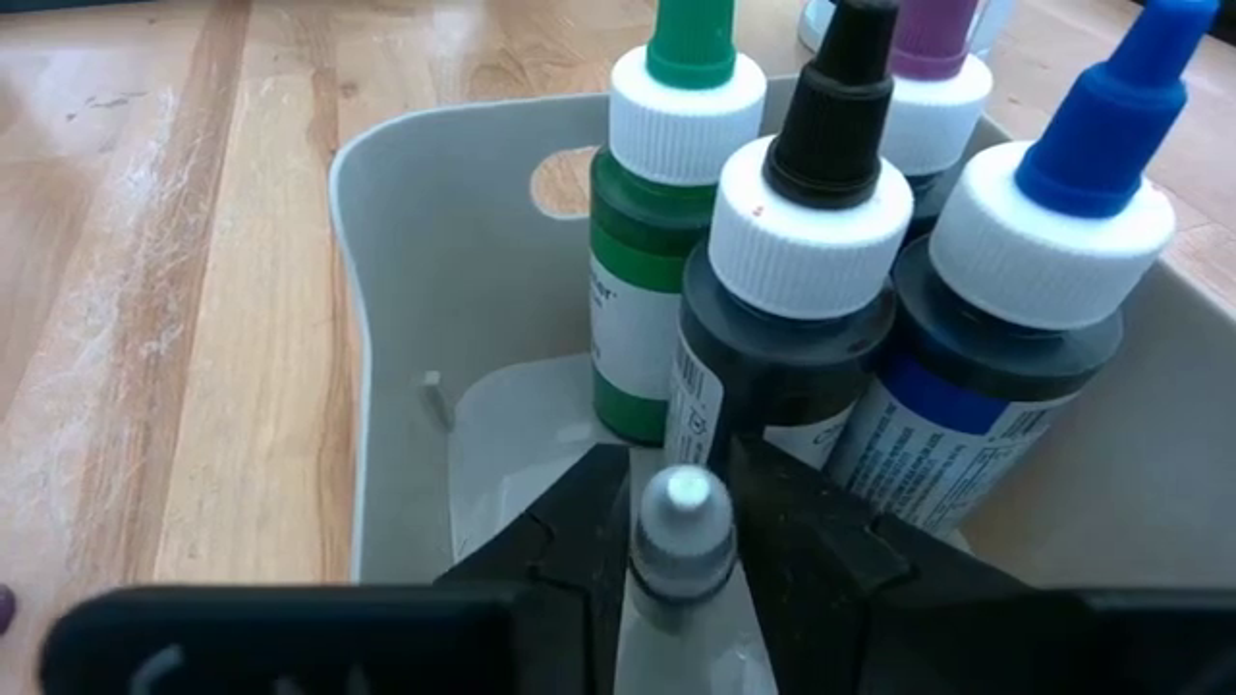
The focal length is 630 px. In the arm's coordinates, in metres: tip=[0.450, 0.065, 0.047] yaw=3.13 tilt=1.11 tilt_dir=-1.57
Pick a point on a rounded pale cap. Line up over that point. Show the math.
Rounded pale cap: pixel (676, 506)
Spot straight below the gripper: (672, 583)
Gap right in the picture ≈ -0.002 m
Gap up in the picture ≈ -0.016 m, ignoring height (the point only appears above the landing spot because of the viewpoint)
Picture right, in the arm's axes = (cos(yaw), sin(yaw)) = (cos(3.13), sin(3.13)) = (-1.000, 0.012)
Picture up, in the arm's axes = (-sin(yaw), cos(yaw)) = (-0.012, -1.000)
Move = gap right × picture right + gap up × picture up = -0.002 × (-1.000, 0.012) + (-0.016) × (-0.012, -1.000) = (0.002, 0.016) m
Goal = tip + move = (0.450, 0.065) + (0.002, 0.016) = (0.452, 0.081) m
Length of the move = √(0.002² + 0.016²) = 0.016 m
Already lined up (within 0.02 m)? 0.016 < 0.02, so yes
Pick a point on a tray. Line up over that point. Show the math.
Tray: pixel (389, 273)
Spot straight below the gripper: (672, 583)
Gap right in the picture ≈ -0.064 m
Gap up in the picture ≈ 0.048 m
Picture right, in the arm's axes = (cos(yaw), sin(yaw)) = (cos(3.13), sin(3.13)) = (-1.000, 0.012)
Picture up, in the arm's axes = (-sin(yaw), cos(yaw)) = (-0.012, -1.000)
Move = gap right × picture right + gap up × picture up = -0.064 × (-1.000, 0.012) + 0.048 × (-0.012, -1.000) = (0.063, -0.049) m
Goal = tip + move = (0.450, 0.065) + (0.063, -0.049) = (0.513, 0.016) m
Length of the move = √(0.063² + (-0.049)²) = 0.080 m
Already lined up (within 0.02 m)? 0.080 ≥ 0.02, so no
